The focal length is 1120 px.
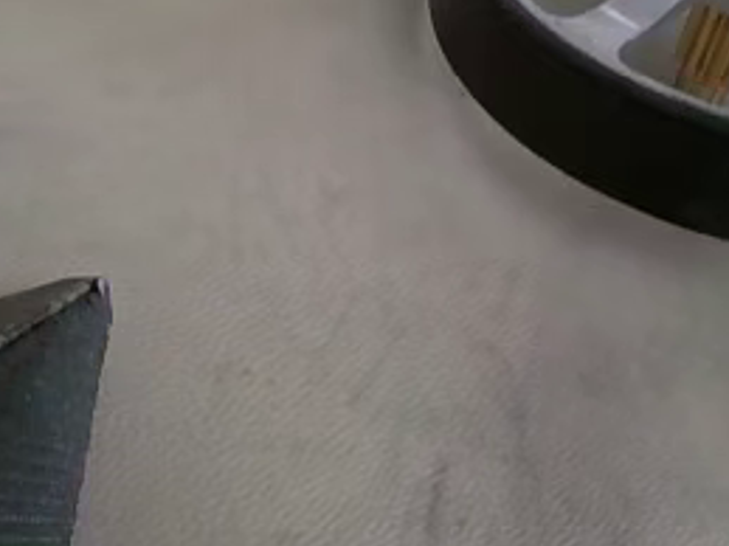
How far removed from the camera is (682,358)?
0.129 meters

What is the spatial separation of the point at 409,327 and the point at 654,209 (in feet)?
0.108

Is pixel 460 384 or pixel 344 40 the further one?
pixel 344 40

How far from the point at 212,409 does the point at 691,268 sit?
0.067m

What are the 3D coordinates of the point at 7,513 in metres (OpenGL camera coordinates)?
(-0.025, -0.017, -0.077)

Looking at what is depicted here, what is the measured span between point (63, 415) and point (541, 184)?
0.072 metres

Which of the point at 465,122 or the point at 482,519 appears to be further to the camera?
the point at 465,122

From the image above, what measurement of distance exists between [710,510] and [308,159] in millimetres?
59

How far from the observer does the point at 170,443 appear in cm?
10.2

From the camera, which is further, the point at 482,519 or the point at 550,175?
the point at 550,175

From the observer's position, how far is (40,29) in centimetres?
13.2

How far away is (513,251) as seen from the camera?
0.131 metres

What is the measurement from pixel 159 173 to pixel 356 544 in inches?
1.87

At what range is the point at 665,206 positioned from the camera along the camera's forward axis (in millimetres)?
127

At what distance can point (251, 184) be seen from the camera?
12.7 cm

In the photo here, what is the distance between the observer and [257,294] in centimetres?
11.6

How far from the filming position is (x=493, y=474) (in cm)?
11.1

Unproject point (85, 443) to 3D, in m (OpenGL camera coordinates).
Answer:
(-0.025, -0.015, -0.099)

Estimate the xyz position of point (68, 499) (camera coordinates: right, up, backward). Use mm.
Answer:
(-25, -19, -93)

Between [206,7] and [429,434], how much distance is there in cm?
6.4

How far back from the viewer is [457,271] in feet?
0.414
